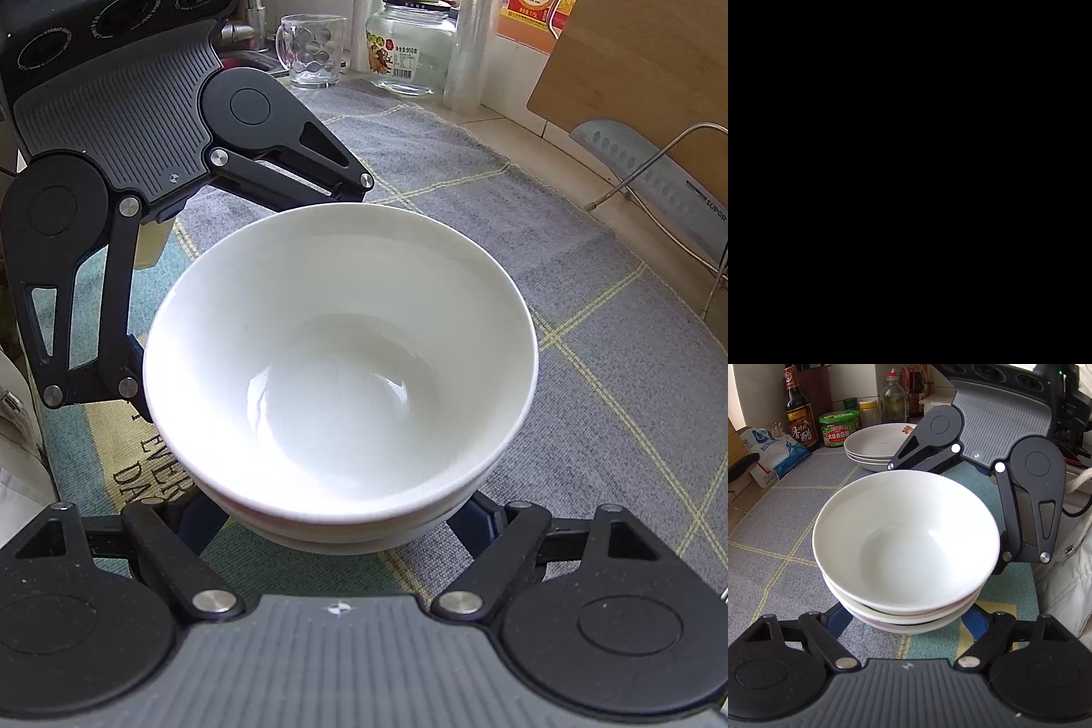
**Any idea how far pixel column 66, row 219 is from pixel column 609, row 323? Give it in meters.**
0.301 m.

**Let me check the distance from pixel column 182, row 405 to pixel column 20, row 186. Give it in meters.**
0.100 m.

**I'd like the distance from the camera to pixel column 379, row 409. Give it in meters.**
0.135 m.

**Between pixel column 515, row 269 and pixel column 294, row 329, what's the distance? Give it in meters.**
0.182 m.

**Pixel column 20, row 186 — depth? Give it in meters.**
0.096 m.

